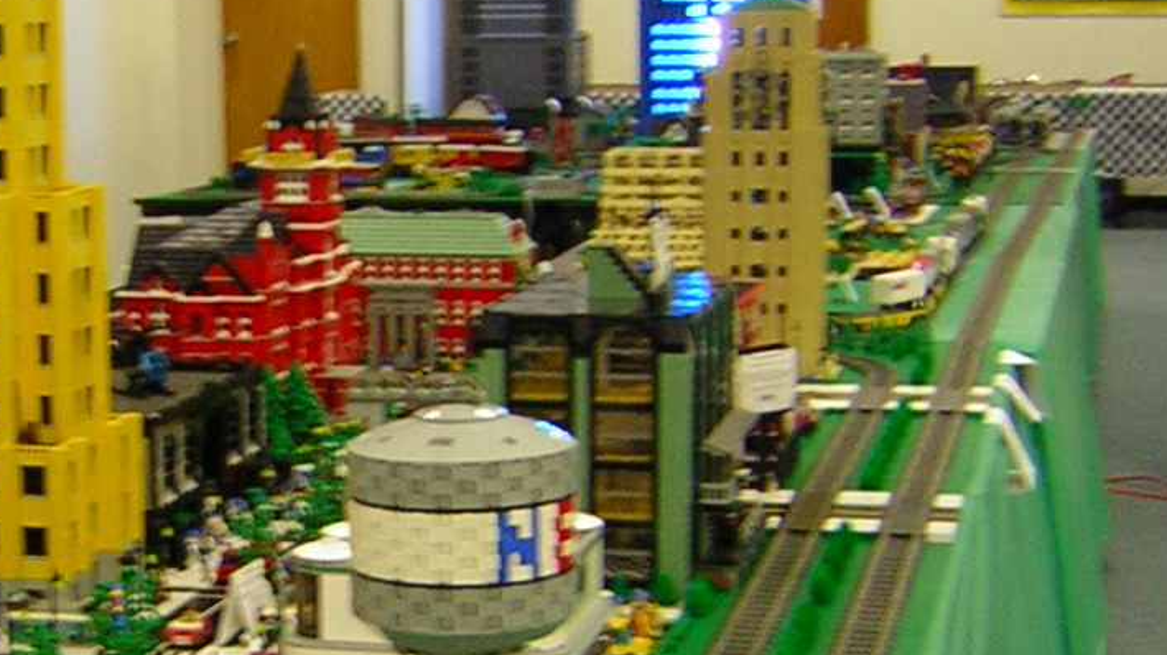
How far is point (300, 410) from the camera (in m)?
4.246
